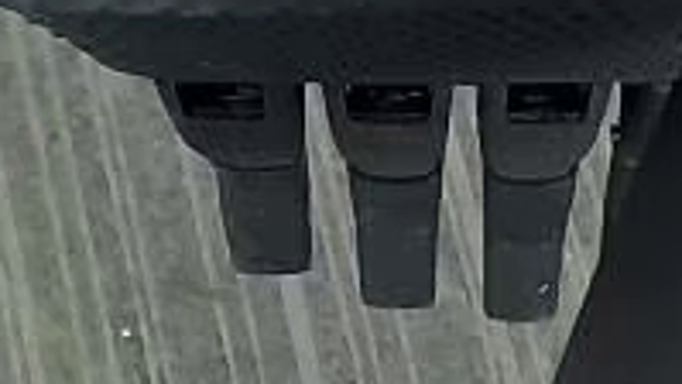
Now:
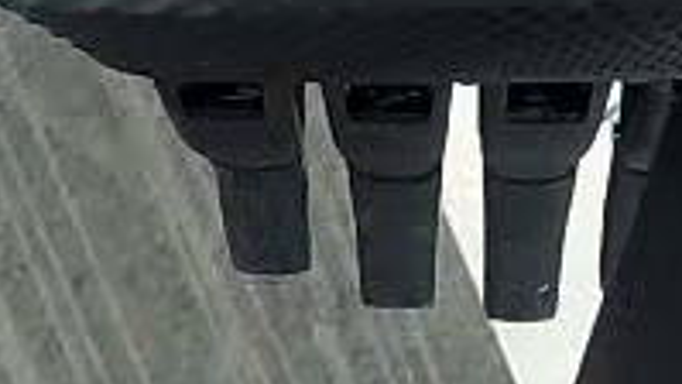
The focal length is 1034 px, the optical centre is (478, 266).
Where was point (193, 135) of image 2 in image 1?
on the gripper
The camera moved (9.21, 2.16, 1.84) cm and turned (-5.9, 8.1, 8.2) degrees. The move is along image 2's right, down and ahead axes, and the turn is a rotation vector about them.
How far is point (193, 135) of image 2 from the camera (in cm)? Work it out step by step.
In image 1: it moves with the camera, so can't triangulate
Depth by eye ≈ 12.6 cm
